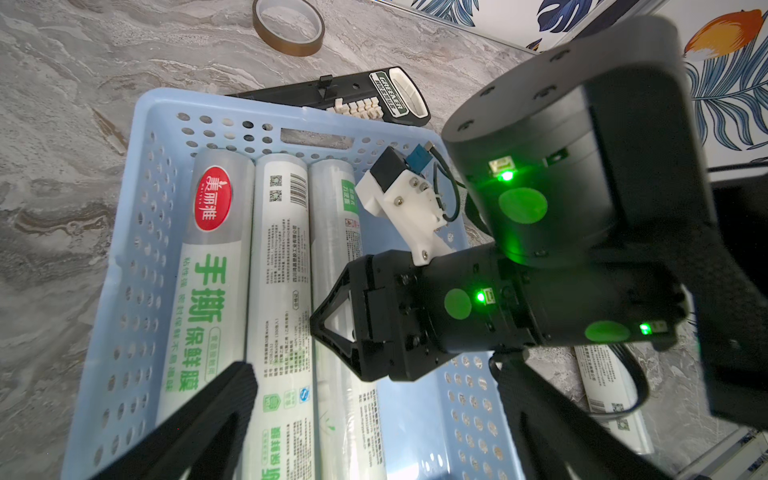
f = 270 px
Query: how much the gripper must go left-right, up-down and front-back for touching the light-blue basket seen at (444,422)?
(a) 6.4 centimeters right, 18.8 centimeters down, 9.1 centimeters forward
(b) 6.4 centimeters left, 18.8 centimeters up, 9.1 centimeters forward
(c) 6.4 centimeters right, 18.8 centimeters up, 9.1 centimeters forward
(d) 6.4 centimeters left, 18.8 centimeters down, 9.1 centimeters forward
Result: a
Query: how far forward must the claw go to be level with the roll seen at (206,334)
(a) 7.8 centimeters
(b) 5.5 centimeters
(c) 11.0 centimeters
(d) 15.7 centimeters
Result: a
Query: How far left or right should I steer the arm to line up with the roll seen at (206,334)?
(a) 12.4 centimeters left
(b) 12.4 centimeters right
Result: a
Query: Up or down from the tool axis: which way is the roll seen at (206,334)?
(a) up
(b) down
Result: b
